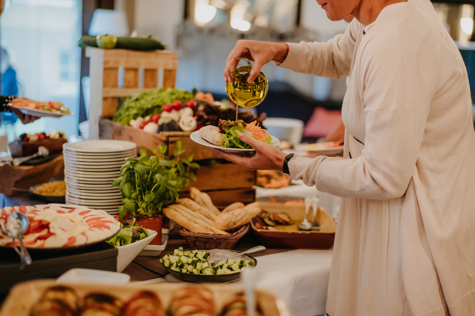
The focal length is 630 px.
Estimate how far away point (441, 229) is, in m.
1.536
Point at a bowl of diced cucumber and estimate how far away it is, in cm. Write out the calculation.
Position in the image: (206, 265)
Opposite edges: (162, 264), (256, 265)
Size in the image = sqrt((256 - 162)^2 + (265 - 264)^2) = 94 px
Physical size ≈ 24.7 cm
Depth = focal length * physical size / size in the image = 630 * 24.7 / 94 = 165.5 cm
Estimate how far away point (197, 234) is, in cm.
178.7
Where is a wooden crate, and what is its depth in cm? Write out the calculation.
Position in the image: (132, 78)
Opposite edges: (90, 97), (173, 51)
Size in the image = sqrt((173 - 90)^2 + (97 - 51)^2) = 95 px
Physical size ≈ 39.7 cm
Depth = focal length * physical size / size in the image = 630 * 39.7 / 95 = 263.3 cm
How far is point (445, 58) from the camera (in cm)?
150.6
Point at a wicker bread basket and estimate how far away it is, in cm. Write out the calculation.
Position in the image: (214, 238)
Opposite edges: (185, 239), (246, 232)
Size in the image = sqrt((246 - 185)^2 + (239 - 232)^2) = 61 px
Physical size ≈ 17.8 cm
Depth = focal length * physical size / size in the image = 630 * 17.8 / 61 = 183.8 cm
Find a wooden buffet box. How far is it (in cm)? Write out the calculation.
Position in the image: (206, 176)
Opposite edges: (102, 117), (254, 194)
Size in the image = sqrt((254 - 102)^2 + (194 - 117)^2) = 170 px
Physical size ≈ 60.2 cm
Depth = focal length * physical size / size in the image = 630 * 60.2 / 170 = 223.1 cm
